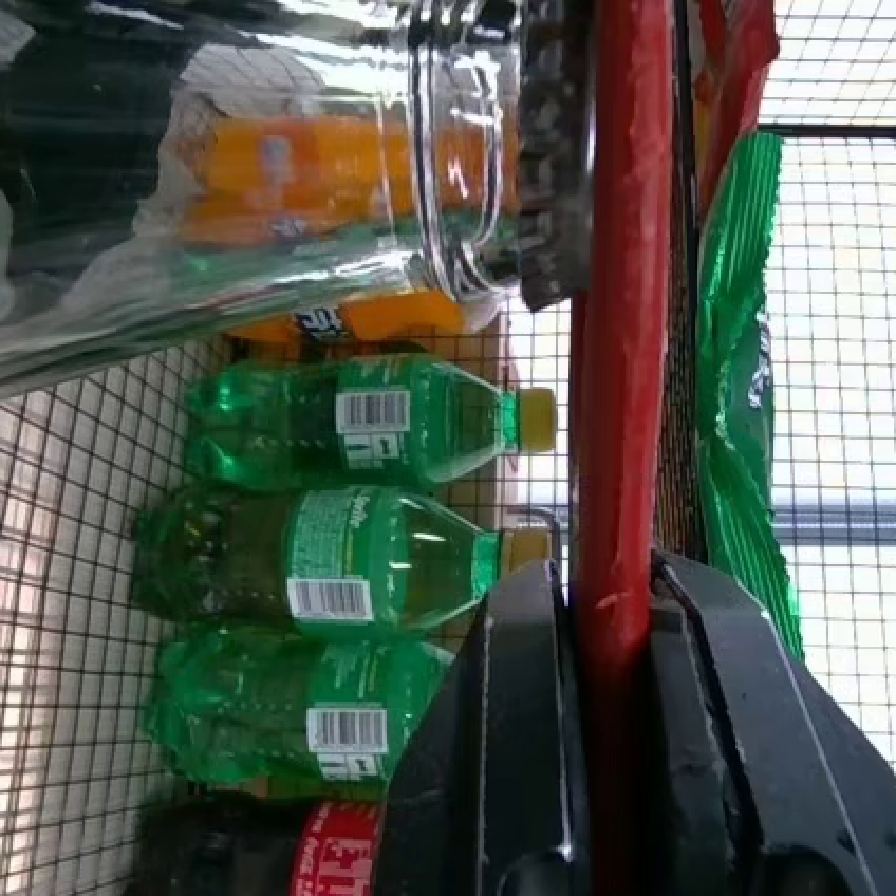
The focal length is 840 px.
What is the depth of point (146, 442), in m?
0.334
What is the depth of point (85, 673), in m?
0.291
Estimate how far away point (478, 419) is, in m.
0.369
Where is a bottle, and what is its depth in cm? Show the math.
Location: (349, 561)
Edge pixels: (341, 489), (341, 639)
Span in pixels = 639 - 489 = 150 px
Real span: about 5.9 cm
Depth = focal length * real span / span in pixels = 840 * 5.9 / 150 = 33.0 cm
